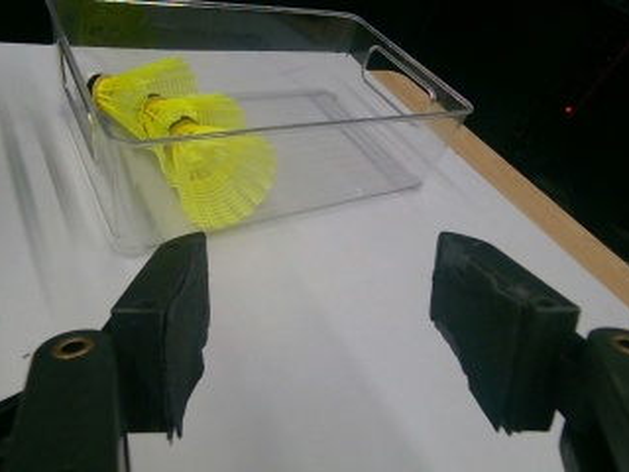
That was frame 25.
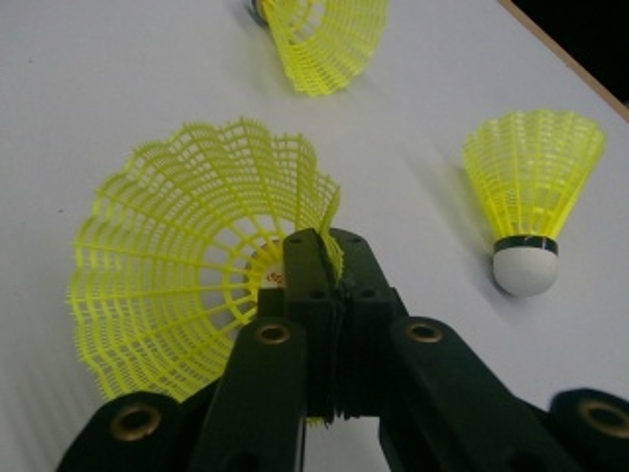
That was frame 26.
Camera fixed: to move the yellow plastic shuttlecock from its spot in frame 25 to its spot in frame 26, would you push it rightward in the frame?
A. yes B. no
A. yes

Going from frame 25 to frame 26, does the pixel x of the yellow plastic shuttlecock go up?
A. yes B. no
A. yes

